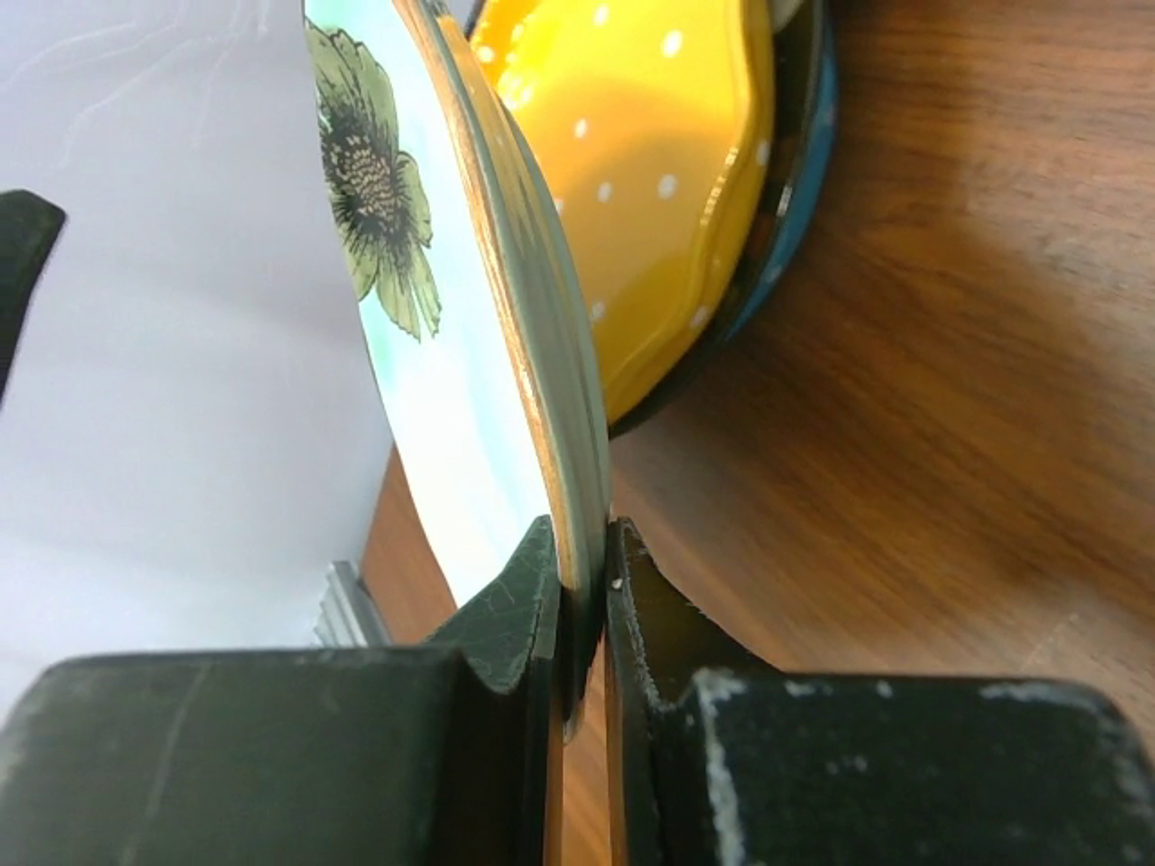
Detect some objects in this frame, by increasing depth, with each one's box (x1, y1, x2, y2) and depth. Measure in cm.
- blue plate: [725, 25, 837, 339]; 21.7 cm
- yellow polka dot plate: [471, 0, 774, 422]; 22.1 cm

